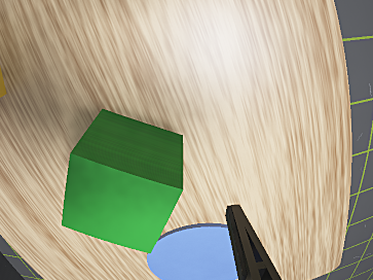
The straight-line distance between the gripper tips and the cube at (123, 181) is two centimetres.
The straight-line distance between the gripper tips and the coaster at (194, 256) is fourteen centimetres.
